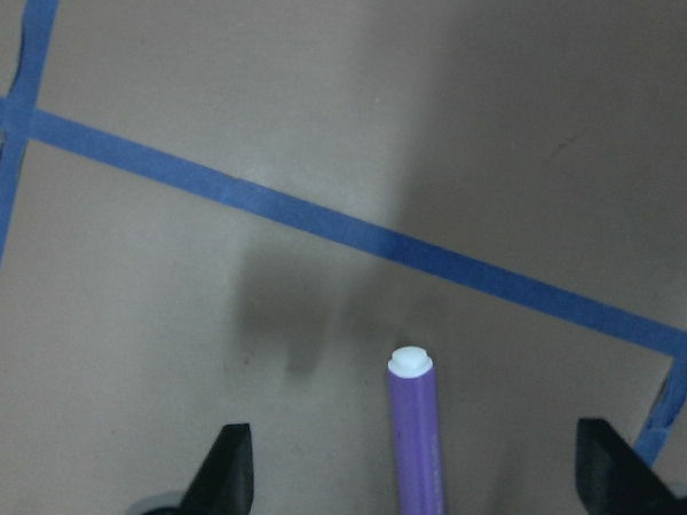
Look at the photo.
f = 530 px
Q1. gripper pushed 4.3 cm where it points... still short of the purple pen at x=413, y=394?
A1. No.

